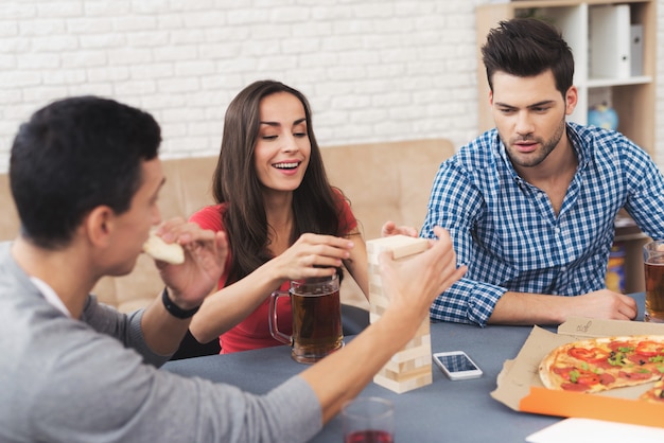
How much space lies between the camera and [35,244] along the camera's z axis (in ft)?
3.93

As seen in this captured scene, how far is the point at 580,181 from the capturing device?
7.55 feet

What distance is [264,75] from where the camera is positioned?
13.1ft

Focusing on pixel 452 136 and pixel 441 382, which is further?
pixel 452 136

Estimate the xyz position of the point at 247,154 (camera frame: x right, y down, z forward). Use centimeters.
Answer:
(-24, -19, 217)

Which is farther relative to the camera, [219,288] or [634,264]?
[634,264]

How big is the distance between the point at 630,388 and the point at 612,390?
3 centimetres

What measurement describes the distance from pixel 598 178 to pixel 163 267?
1.38 m

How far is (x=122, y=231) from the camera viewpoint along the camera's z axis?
122 centimetres

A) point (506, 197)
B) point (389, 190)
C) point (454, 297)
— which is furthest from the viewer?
point (389, 190)

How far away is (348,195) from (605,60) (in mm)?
1668

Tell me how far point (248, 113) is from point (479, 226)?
76 cm

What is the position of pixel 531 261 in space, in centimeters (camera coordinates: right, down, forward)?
(59, 12, 230)

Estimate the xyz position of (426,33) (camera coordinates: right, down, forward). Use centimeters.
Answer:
(51, -100, 415)

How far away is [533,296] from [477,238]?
51cm

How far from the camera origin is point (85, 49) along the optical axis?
12.3ft

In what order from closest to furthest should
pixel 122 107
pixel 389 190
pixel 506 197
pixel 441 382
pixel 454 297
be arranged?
pixel 122 107
pixel 441 382
pixel 454 297
pixel 506 197
pixel 389 190

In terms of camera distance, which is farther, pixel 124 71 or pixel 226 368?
pixel 124 71

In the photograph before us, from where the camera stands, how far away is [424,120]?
4.22m

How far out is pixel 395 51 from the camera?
162 inches

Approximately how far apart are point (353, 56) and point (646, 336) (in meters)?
2.73

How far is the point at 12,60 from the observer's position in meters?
3.69

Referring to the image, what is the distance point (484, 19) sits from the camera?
160 inches
